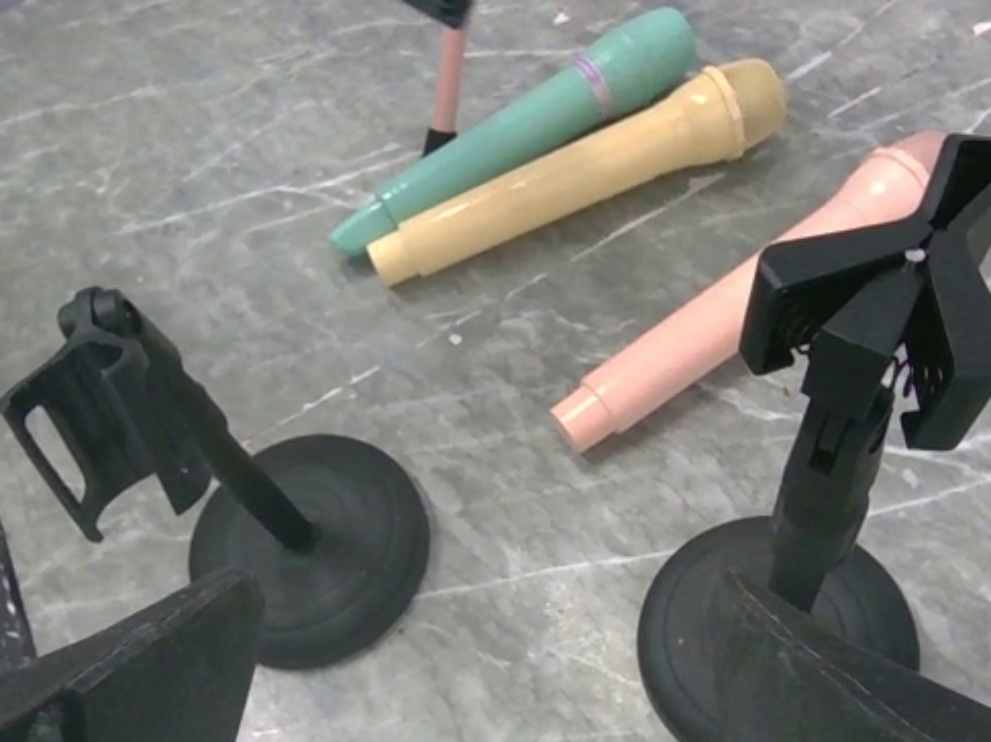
Q: Please report the distance between the fingertips and the teal-green microphone @ (641, 58). Use centimetres.
A: 43.1 centimeters
